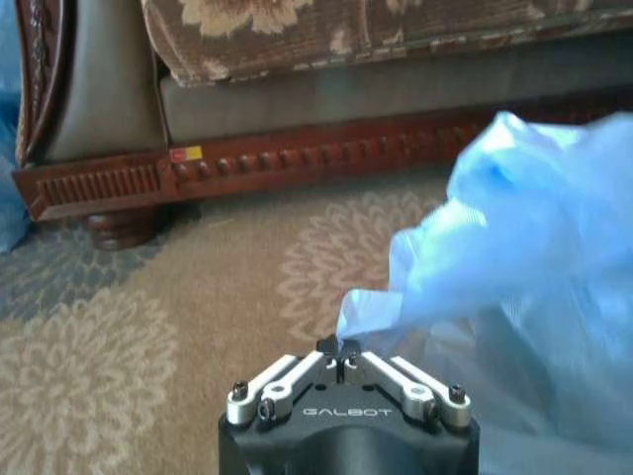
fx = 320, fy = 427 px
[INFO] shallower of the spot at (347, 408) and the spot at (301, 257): The spot at (347, 408)
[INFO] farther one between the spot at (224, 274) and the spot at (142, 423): The spot at (224, 274)
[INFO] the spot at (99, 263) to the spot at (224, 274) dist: 27 cm
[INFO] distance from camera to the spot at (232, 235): 69 cm
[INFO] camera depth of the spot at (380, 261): 61 cm
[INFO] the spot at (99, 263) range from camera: 65 cm
